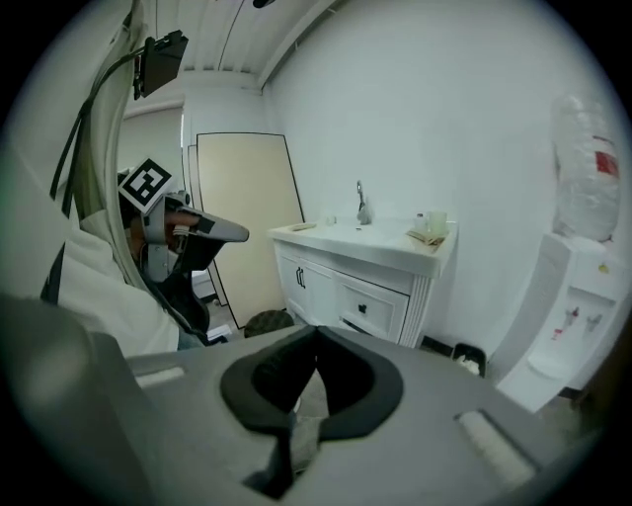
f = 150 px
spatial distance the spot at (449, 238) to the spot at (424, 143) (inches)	19
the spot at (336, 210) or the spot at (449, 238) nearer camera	spot at (449, 238)
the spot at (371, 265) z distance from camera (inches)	18
